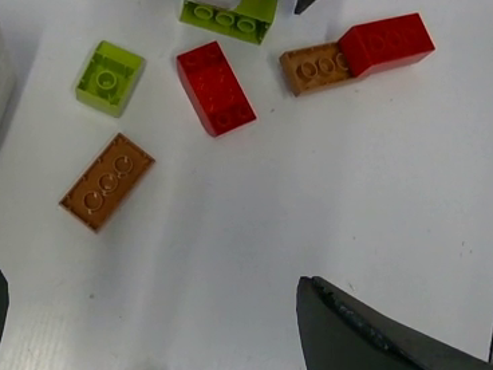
### If one arm comes in from the left edge of the photo and another from the right, which arm is nearer to the orange-brown brick at column 107, row 180, left or right?
left

### If a printer prints this photo starting from its top edge, which of the orange-brown brick at column 107, row 180 or the lime brick at column 109, row 77 gets printed first?
the lime brick

### If this photo were printed on thin paper, held up to a light and viewed from the back, on which side would the lime brick at column 109, row 77 be: left or right?
right

### Looking from the bottom of the picture upward, is the orange-brown brick at column 107, row 180 seen earlier than the lime brick at column 109, row 77?
yes

